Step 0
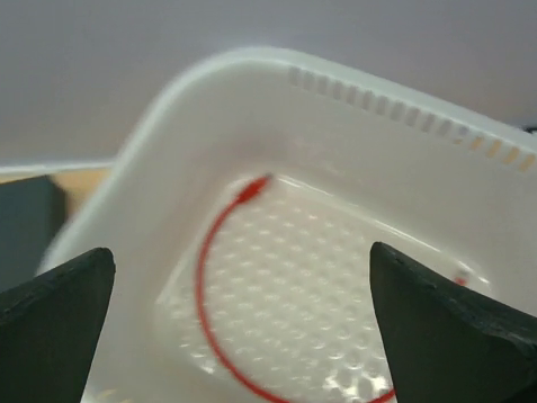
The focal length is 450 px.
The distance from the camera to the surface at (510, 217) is 38.1 cm.
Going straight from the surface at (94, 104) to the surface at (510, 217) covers 38.1 cm.
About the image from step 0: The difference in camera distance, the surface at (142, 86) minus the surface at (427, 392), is 28.3 cm.
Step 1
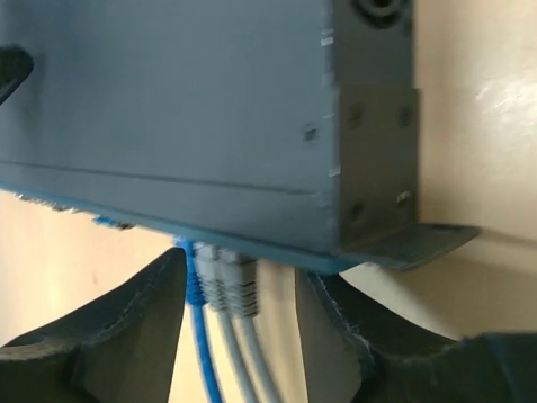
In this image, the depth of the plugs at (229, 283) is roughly 16.2 cm.
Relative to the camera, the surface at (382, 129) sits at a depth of 11.6 cm.
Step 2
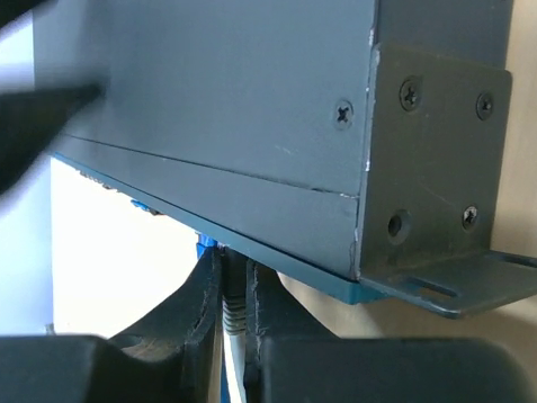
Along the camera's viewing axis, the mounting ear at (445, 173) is 8.8 cm out.
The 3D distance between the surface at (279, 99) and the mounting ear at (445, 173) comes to 3.7 cm.
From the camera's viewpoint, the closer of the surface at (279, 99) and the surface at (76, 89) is the surface at (279, 99).
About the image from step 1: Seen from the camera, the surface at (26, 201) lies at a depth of 42.9 cm.
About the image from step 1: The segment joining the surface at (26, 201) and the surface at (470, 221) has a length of 42.4 cm.
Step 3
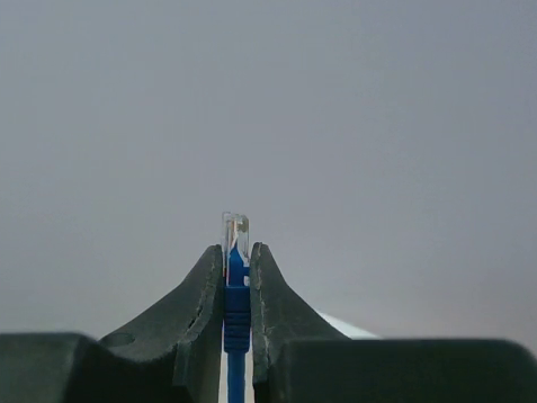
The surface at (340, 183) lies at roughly 32.6 cm from the camera.
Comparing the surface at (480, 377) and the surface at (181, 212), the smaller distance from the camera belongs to the surface at (480, 377).
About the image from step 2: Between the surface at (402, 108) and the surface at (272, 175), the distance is 3.3 cm.
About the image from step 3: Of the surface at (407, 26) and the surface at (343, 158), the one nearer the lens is the surface at (407, 26).
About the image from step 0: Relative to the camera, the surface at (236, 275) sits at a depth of 42.6 cm.
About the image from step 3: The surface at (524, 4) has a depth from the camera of 24.0 cm.
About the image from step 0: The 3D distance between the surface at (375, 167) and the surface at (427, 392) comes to 33.1 cm.
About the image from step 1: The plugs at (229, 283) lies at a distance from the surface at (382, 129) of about 8.0 cm.
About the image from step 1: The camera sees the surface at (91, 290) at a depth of 33.3 cm.
